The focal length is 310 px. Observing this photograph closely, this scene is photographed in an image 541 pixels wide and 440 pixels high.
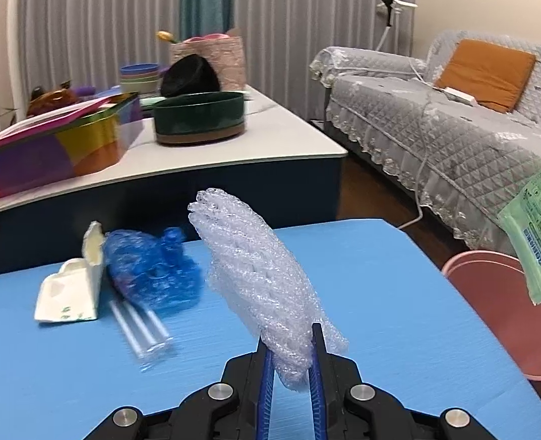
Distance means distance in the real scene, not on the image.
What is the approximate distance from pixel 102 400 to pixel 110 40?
2197 mm

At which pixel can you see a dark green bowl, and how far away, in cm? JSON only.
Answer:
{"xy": [199, 118], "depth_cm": 39.3}

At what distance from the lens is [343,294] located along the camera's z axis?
30.2 centimetres

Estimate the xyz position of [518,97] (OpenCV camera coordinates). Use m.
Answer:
(1.105, -0.607, 1.001)

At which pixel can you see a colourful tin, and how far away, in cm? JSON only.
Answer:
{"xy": [56, 153], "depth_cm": 32.3}

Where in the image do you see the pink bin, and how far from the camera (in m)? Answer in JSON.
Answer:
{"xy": [515, 315], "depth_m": 0.393}

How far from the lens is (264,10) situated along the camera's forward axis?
178.0 cm

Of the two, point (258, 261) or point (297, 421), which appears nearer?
point (258, 261)

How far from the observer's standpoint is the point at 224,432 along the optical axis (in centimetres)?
6.1

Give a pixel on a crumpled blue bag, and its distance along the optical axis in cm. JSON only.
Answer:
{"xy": [152, 269], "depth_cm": 28.1}

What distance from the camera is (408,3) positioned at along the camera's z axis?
1.634 m

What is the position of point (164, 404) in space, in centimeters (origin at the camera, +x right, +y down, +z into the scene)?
(-8.5, 14.0, 20.0)

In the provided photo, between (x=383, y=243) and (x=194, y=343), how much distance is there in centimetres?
26.0

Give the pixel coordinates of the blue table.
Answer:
(41, 405)

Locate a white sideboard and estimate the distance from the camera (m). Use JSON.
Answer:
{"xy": [202, 148], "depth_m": 0.399}

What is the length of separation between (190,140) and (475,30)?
6.351 feet

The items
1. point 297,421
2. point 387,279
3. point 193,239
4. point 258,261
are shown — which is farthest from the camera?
point 193,239

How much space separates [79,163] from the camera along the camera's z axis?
33.9cm

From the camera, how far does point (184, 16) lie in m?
1.663

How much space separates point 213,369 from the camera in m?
0.230

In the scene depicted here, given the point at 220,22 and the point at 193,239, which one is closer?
the point at 193,239

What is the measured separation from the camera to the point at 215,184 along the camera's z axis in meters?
0.360

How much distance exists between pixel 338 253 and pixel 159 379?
0.796 ft
